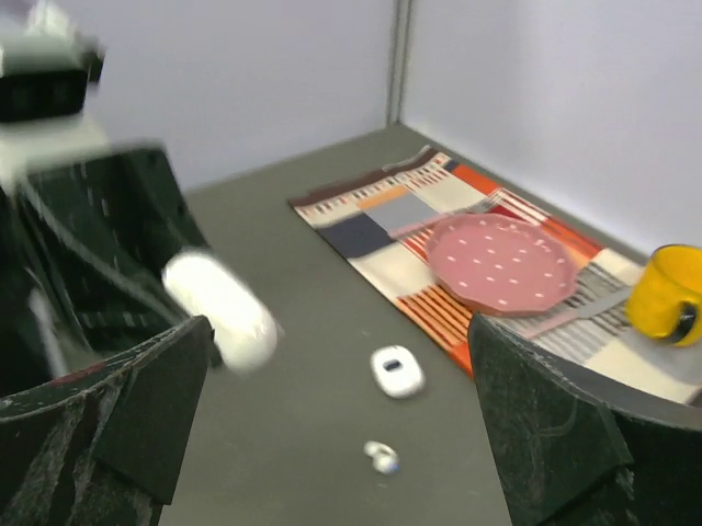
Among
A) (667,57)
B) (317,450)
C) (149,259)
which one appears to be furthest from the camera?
(667,57)

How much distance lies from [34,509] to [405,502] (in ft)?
1.145

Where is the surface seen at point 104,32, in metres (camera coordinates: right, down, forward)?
(-0.326, -0.311, 0.563)

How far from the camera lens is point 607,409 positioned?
74mm

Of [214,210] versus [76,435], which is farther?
[214,210]

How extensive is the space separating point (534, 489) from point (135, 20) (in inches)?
27.64

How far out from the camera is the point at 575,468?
81 millimetres

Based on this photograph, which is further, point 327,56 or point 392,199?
point 327,56

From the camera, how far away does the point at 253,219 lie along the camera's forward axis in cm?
65.2

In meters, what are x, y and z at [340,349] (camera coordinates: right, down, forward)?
(-0.011, 0.091, 0.478)

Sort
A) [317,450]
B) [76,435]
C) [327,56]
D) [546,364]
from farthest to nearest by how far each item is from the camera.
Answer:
[327,56] > [317,450] > [546,364] > [76,435]

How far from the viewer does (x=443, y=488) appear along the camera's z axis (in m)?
0.370

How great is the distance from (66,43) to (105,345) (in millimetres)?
149

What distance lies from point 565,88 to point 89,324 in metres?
0.695

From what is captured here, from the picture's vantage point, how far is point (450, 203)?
691mm

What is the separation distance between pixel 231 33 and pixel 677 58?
2.007ft

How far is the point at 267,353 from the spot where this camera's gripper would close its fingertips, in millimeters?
70

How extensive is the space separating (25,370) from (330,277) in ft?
1.097

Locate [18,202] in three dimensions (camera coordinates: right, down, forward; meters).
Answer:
(-0.154, -0.030, 0.196)

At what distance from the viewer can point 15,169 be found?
19.8 cm

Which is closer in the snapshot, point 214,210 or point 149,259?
point 149,259

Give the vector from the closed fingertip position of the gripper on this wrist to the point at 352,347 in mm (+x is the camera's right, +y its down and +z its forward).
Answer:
(6, 70, 329)

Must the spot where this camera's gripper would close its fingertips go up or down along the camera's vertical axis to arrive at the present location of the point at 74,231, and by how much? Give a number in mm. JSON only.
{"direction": "up", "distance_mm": 36}

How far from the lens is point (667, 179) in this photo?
22.91 inches

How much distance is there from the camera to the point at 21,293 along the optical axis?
359 mm

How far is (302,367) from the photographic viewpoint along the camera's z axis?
18.03 inches

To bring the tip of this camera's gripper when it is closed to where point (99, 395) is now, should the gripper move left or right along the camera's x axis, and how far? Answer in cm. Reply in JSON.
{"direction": "left", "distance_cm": 4.5}
